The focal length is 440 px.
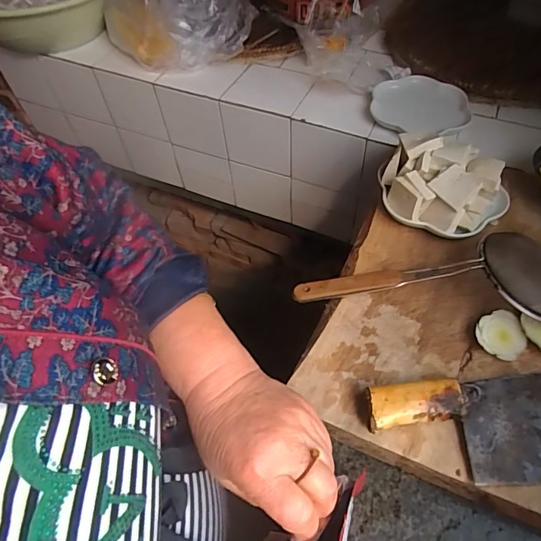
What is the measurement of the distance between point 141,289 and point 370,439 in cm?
27.5

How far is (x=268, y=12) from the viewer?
0.967 metres

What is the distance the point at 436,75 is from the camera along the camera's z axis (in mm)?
837

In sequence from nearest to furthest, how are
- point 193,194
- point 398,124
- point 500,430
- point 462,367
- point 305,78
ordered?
point 500,430, point 462,367, point 398,124, point 305,78, point 193,194

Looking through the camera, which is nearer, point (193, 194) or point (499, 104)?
point (499, 104)

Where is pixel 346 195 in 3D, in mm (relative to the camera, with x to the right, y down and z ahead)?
(164, -160, 901)

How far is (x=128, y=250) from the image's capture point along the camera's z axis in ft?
1.136

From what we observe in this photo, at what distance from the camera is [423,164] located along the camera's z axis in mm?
596

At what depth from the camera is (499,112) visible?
0.817 metres

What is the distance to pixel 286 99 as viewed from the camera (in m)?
0.830

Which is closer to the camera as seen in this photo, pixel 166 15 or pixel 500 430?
pixel 500 430

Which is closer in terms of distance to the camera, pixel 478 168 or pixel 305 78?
pixel 478 168

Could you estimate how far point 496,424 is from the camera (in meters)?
0.437

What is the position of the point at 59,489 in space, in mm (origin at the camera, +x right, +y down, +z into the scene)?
(-91, 95, 210)

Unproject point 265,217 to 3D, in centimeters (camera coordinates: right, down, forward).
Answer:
(-0.7, -13.5, 108.1)

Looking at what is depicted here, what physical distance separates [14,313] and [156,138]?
0.870 metres

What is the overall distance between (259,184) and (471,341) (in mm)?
622

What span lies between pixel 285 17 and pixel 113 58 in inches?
15.02

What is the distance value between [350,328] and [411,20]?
0.795 m

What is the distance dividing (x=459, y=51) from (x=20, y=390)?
1.064 metres

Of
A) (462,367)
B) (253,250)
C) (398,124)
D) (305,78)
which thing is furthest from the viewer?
(253,250)

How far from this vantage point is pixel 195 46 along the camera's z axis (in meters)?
0.827

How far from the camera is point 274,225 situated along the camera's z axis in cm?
109.3
